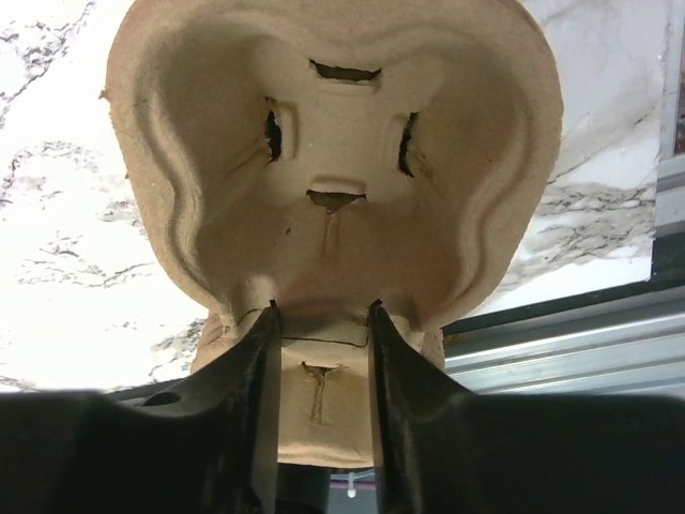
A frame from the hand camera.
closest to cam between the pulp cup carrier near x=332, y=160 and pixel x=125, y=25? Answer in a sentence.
In this photo, of the pulp cup carrier near x=332, y=160 and pixel x=125, y=25, the one closer to the camera is pixel x=125, y=25.

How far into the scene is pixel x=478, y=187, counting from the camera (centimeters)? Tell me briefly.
In camera coordinates, pixel x=478, y=187 has a depth of 10.9 centimeters.

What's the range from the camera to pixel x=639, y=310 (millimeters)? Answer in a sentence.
In this image, the depth of pixel x=639, y=310 is roughly 239 millimeters.

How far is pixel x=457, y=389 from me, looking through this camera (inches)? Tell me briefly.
Looking through the camera, pixel x=457, y=389 is about 3.1 inches away.

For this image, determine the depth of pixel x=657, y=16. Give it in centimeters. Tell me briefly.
The range from the camera to pixel x=657, y=16 is 13.6 centimeters.

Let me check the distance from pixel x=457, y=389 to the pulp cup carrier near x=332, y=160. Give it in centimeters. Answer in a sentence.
Between pixel x=457, y=389 and the pulp cup carrier near x=332, y=160, the distance is 10.0 centimeters.

